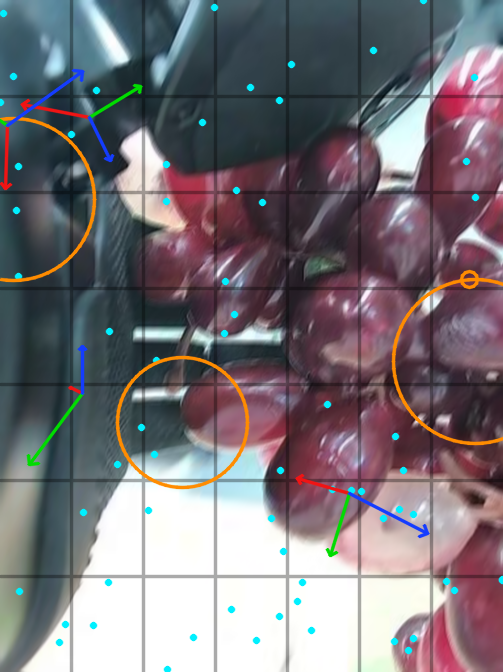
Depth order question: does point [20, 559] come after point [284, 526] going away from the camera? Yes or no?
No
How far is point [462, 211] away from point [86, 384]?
7.4 centimeters
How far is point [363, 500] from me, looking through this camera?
6.4 centimeters
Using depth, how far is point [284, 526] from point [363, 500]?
1.5 centimeters
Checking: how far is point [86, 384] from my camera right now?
5.6 centimeters
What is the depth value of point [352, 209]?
7.8 centimeters
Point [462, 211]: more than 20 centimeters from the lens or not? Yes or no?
No
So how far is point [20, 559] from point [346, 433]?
4.9 centimeters
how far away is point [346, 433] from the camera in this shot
6.6 centimeters
